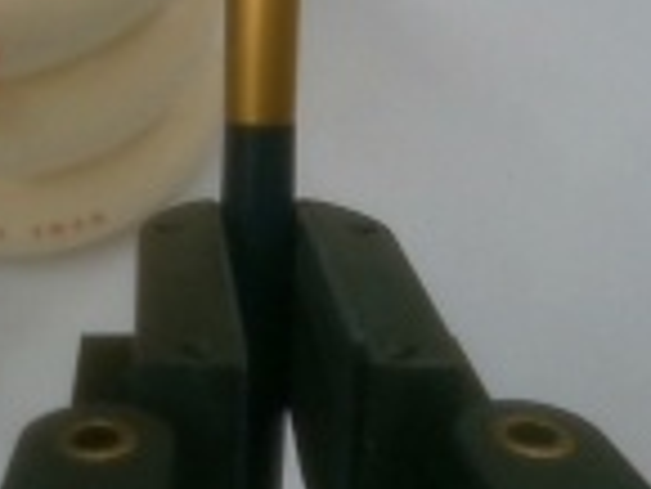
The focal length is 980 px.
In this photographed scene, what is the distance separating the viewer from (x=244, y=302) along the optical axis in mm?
91

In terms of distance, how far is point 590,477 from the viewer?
6.6cm

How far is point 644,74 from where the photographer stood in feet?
0.955

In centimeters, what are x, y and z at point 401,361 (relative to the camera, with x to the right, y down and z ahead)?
(0.5, 0.8, 7.2)

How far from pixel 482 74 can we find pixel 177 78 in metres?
0.105

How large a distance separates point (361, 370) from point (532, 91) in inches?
8.85

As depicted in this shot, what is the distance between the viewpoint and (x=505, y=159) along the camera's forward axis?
271mm

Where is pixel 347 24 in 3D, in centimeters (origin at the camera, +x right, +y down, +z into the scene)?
(0.6, -6.5, 29.3)

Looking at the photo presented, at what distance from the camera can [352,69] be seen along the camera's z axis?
11.18 inches

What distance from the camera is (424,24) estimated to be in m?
0.295

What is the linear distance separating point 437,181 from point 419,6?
0.210 ft

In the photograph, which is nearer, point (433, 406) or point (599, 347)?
point (433, 406)

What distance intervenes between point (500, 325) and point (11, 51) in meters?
0.133

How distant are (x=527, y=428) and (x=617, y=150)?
217 millimetres

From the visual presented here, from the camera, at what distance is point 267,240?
89 millimetres

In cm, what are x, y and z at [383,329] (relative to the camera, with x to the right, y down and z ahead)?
(0.4, 0.6, 7.5)

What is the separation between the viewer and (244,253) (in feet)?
0.294

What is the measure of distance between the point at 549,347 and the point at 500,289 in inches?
0.71

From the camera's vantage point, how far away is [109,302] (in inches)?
9.36
